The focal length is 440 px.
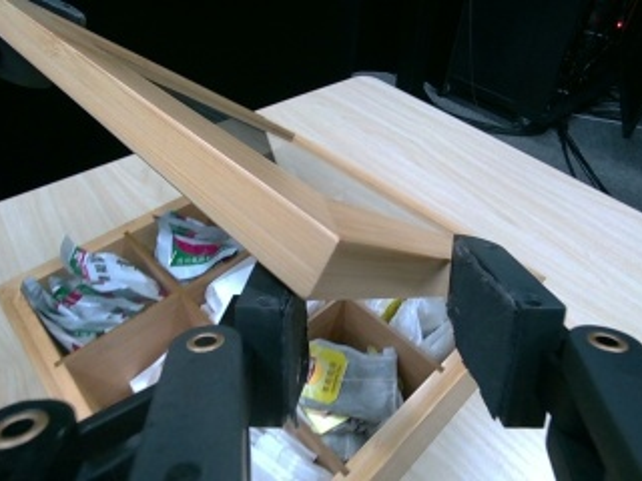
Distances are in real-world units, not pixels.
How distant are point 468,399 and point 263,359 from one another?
25.2cm

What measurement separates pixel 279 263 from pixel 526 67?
1.789 meters

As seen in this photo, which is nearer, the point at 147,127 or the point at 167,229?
the point at 147,127

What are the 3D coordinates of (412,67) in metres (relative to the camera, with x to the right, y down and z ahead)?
(0.318, -0.603, 1.497)

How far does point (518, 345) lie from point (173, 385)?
2.05 inches

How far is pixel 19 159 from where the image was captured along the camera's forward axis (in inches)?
33.80

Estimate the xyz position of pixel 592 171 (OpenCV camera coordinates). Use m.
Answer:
(0.981, -0.250, 1.521)

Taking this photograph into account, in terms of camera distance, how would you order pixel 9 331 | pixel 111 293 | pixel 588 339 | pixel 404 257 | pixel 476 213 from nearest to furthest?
pixel 588 339 → pixel 404 257 → pixel 111 293 → pixel 9 331 → pixel 476 213

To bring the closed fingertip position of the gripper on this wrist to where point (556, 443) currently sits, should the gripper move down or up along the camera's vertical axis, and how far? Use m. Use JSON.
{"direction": "down", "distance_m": 0.025}

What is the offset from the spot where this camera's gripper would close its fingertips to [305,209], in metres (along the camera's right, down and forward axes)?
(-0.016, -0.012, -0.038)

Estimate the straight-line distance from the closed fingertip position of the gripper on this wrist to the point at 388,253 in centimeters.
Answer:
3.3

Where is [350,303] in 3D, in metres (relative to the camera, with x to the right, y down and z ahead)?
(0.017, 0.037, 0.255)

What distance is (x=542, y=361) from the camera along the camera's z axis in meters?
0.068

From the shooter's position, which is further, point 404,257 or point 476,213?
point 476,213

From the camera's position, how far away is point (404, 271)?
0.087 m

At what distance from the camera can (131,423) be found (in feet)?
0.202

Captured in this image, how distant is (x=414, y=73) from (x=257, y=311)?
1602 mm

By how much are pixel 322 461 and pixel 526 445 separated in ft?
0.469

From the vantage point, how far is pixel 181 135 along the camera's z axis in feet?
0.302

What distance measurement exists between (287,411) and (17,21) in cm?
18.5

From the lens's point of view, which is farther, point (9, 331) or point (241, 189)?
point (9, 331)

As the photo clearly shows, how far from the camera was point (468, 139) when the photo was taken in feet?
1.695

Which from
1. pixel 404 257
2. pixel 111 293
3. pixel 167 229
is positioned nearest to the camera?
pixel 404 257

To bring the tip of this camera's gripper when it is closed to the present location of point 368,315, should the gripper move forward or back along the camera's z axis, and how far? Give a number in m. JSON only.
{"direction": "forward", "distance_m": 0.137}

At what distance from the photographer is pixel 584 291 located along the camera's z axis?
346 millimetres

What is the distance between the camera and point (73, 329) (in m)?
0.248

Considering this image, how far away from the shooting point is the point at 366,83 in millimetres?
625
